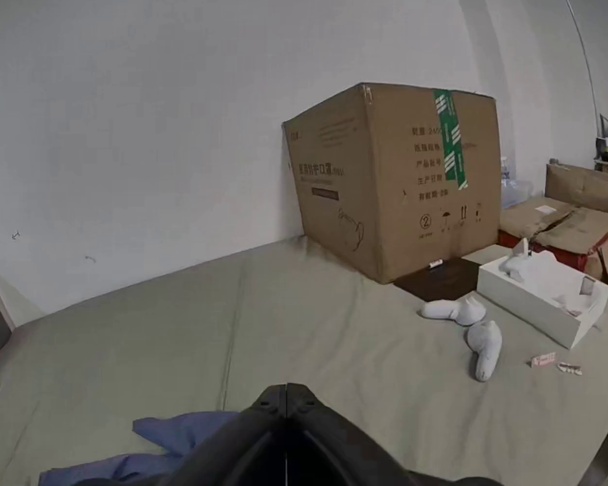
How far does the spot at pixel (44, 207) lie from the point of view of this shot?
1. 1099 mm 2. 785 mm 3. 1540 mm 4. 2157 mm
2. 785 mm
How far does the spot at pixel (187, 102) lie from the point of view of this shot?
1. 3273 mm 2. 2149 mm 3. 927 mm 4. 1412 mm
3. 927 mm
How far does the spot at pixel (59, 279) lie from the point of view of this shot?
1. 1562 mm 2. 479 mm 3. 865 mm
3. 865 mm
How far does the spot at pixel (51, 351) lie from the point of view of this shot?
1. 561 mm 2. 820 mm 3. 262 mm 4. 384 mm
1. 561 mm
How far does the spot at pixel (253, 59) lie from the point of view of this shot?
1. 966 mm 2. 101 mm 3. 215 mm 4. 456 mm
1. 966 mm
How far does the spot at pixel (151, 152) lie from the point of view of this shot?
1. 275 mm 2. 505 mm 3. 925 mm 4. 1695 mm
3. 925 mm
